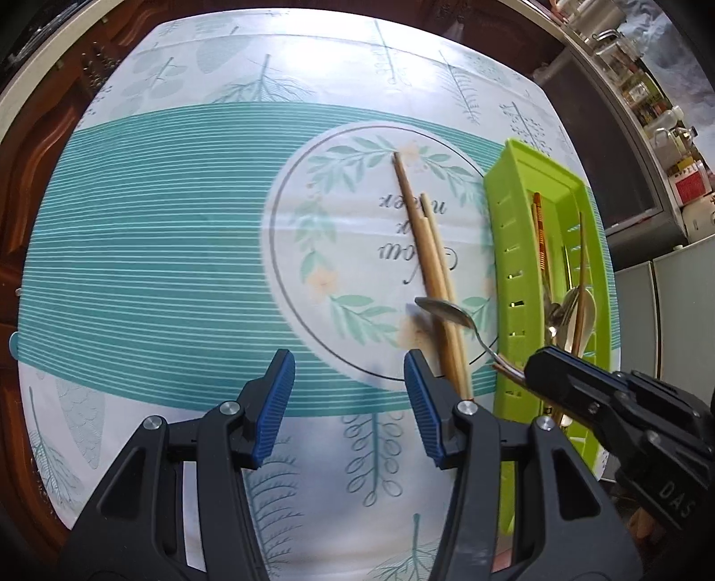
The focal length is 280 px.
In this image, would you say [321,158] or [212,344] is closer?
[212,344]

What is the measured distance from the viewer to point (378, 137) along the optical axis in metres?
0.20

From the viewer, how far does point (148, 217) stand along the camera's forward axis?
0.15 m

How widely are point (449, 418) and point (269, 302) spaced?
0.386ft

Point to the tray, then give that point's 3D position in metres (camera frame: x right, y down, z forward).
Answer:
(505, 233), at (0.118, -0.036, 0.184)

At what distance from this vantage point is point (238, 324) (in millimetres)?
150

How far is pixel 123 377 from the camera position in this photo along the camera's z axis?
0.12 meters

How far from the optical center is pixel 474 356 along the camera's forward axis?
0.18 metres

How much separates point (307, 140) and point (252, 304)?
0.414 feet

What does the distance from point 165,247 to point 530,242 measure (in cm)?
23.9

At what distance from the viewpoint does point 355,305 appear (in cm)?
16.6

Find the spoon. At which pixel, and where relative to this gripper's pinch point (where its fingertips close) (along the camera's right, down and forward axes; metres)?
(447, 310), offset (0.059, -0.017, 0.028)

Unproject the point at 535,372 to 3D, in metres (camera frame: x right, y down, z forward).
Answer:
(0.082, 0.040, 0.097)

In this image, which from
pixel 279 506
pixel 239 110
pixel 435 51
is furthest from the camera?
pixel 435 51

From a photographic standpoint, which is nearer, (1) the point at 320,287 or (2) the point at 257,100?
(1) the point at 320,287

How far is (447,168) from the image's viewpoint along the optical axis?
0.21 m

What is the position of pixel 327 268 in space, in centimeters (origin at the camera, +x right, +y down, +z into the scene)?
(-1.4, -0.7, 16.8)

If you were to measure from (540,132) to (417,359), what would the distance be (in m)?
0.37

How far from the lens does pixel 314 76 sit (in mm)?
204
